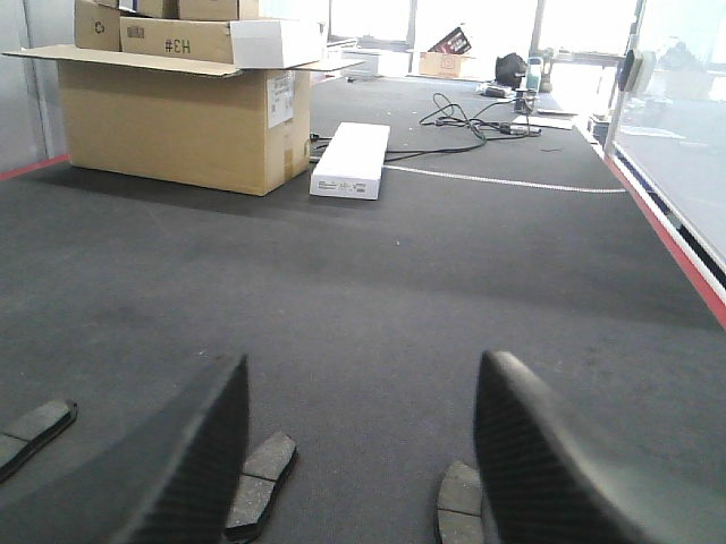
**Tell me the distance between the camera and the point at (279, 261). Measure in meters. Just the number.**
0.847

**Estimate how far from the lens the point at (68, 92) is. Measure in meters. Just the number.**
1.145

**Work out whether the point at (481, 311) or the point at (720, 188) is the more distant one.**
point at (720, 188)

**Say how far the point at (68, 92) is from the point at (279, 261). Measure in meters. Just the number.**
0.652

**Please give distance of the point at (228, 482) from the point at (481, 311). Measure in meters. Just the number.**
0.663

